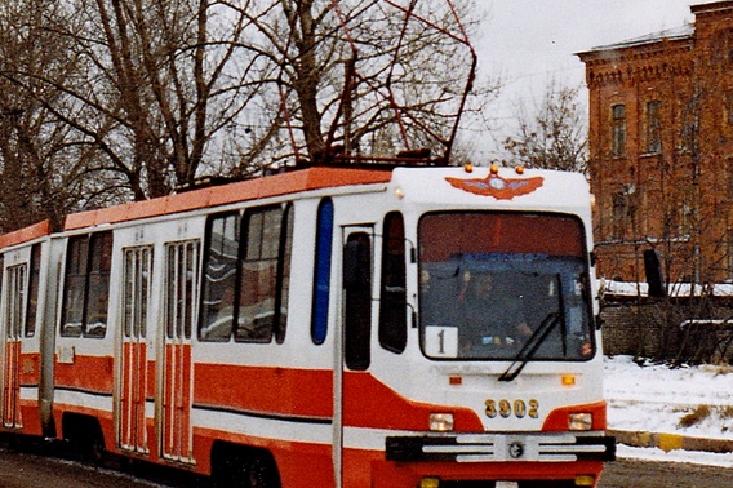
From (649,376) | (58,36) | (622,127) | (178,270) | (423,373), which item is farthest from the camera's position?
(622,127)

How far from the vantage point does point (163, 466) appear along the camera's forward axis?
61.2 ft

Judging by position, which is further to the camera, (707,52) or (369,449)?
(707,52)

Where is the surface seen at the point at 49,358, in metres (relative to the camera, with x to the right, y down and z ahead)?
(-3.99, 1.44, 20.86)

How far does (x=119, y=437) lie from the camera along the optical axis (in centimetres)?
1794

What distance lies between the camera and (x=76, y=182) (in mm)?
46072

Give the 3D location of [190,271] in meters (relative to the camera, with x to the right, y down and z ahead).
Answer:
(-1.72, 0.27, 16.15)

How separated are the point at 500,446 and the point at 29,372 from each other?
1042cm

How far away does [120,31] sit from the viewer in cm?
4153

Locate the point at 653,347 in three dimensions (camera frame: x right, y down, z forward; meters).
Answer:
(7.00, 2.53, 41.09)

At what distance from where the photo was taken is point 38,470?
19.2 meters

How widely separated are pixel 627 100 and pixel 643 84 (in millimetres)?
1604

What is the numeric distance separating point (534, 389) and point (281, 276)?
251 centimetres

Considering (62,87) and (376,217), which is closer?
(376,217)

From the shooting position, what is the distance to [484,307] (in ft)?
42.6

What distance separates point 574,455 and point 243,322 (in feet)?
11.4

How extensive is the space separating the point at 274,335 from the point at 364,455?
1.77 meters

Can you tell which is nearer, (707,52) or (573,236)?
(573,236)

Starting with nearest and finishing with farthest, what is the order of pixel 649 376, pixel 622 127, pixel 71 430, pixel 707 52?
pixel 71 430, pixel 649 376, pixel 707 52, pixel 622 127

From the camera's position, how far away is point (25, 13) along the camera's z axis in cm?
4573

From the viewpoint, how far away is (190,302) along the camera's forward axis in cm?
1613

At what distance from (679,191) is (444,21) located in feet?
30.4

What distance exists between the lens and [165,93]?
4096cm
